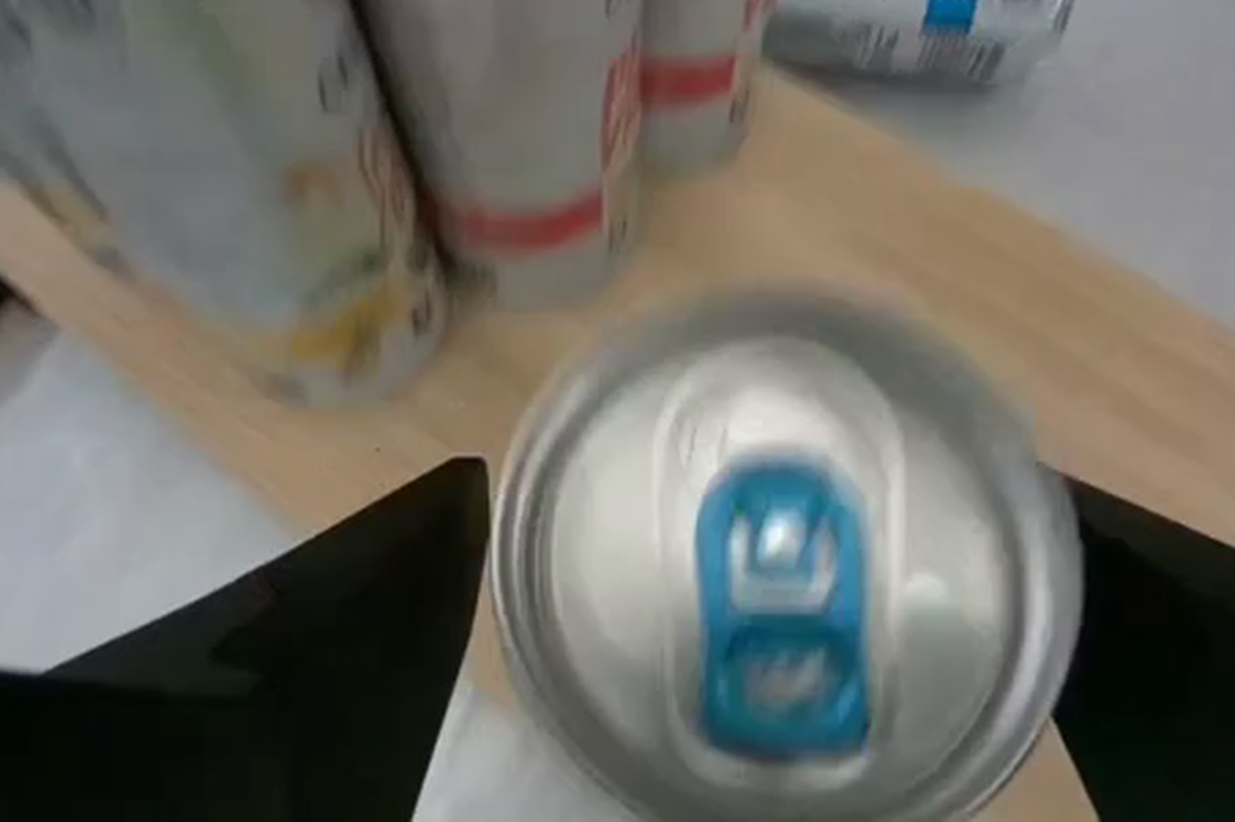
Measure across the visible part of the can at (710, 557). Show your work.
Actual size ≈ 4.9 cm
Edges: (493, 557), (1077, 557)
Size in pixels = 1077 - 493 = 584 px
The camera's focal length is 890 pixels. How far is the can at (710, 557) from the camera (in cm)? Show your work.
Depth = focal length · actual size / size in pixels = 890 · 4.9 / 584 = 7.5 cm
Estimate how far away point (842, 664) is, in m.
0.070
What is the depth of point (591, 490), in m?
0.077
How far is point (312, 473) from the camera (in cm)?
21.0
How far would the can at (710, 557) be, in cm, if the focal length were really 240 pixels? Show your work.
Depth = focal length · actual size / size in pixels = 240 · 4.9 / 584 = 2.0 cm
